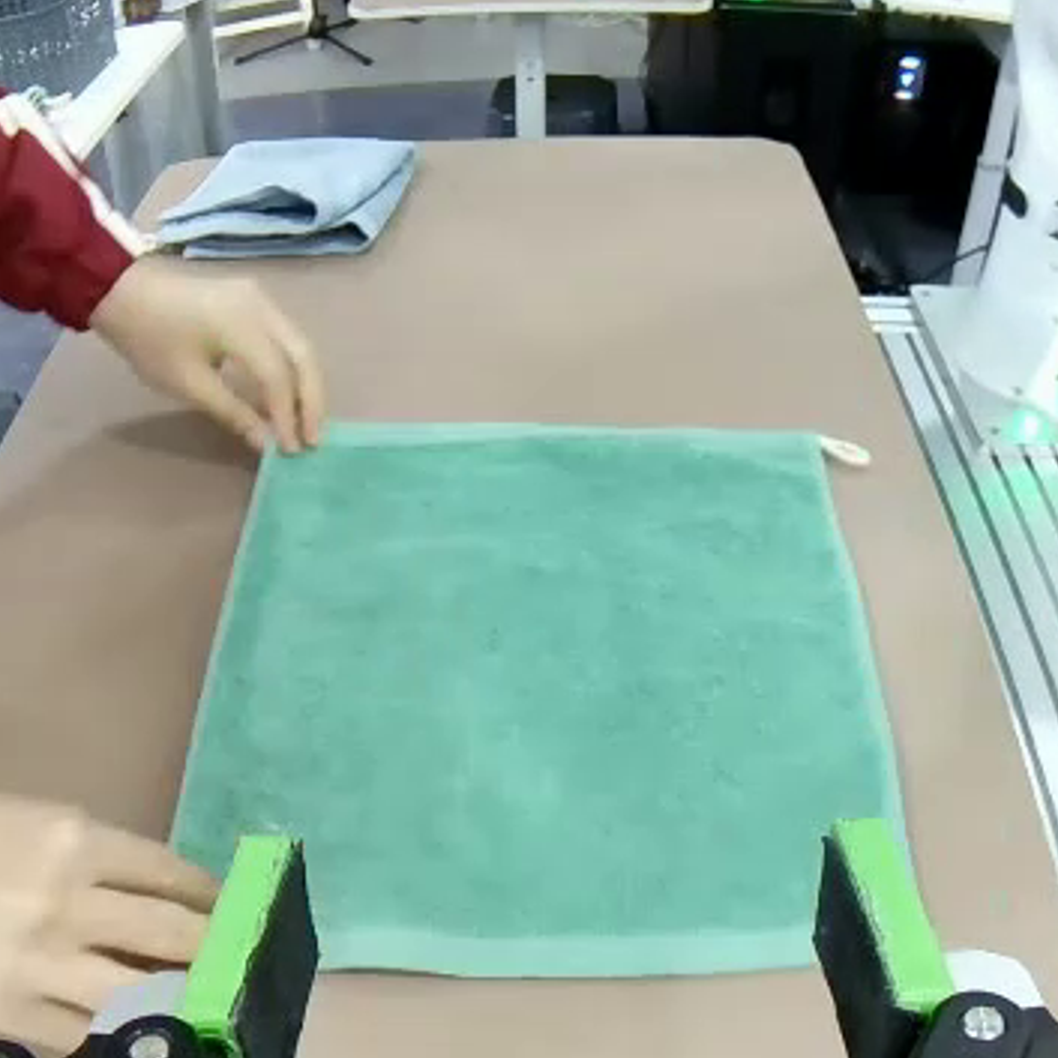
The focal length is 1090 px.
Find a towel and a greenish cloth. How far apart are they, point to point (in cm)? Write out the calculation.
Towel: at (280, 196), depth: about 81.3 cm
Greenish cloth: at (546, 675), depth: about 53.0 cm
Gap across the image: about 41.3 cm
Depth gap = 81.3 - 53.0 = 28.3 cm
Straight-line distance = sqrt(gap across the image^2 + depth gap^2) = sqrt(41.3^2 + 28.3^2) = 50.1 cm
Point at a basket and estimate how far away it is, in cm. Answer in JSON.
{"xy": [25, 31], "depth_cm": 104.1}
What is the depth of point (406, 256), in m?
0.809
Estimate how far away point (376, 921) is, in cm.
43.9
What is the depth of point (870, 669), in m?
0.530
